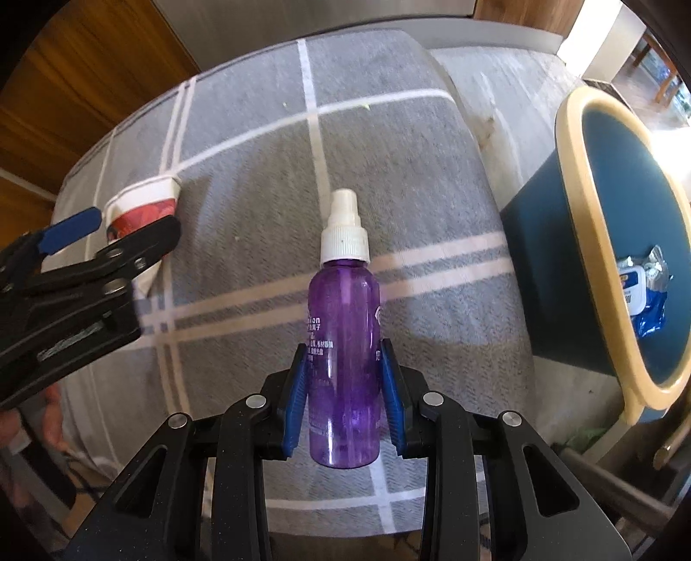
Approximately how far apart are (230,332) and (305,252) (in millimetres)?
64

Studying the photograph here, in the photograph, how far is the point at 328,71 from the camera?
0.518 feet

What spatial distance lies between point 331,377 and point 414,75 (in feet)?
0.681

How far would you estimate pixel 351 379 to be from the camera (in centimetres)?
9.9

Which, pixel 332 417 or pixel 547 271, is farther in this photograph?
pixel 547 271

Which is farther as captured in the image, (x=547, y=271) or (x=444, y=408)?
(x=547, y=271)

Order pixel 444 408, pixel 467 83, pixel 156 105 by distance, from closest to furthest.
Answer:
pixel 444 408 < pixel 156 105 < pixel 467 83

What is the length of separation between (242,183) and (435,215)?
12.0cm

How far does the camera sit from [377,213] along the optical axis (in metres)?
0.139

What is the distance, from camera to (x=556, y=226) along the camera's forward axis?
0.408 ft

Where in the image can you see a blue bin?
(575, 185)

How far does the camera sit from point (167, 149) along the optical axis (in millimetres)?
169

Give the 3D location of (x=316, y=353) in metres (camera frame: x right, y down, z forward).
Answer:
(-0.012, 0.027, 0.103)

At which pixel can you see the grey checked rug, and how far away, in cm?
[242, 129], 16.0 cm

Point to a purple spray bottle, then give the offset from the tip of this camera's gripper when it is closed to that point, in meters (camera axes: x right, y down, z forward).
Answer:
(344,341), offset (-0.002, -0.015, -0.028)

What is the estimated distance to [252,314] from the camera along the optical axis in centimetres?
14.1

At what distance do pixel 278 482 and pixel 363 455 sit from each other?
0.244 feet

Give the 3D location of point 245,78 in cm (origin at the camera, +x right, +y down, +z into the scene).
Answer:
(-8.8, -18.2, 16.9)

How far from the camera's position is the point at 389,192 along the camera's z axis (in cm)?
14.0

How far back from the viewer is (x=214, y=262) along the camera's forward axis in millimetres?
148
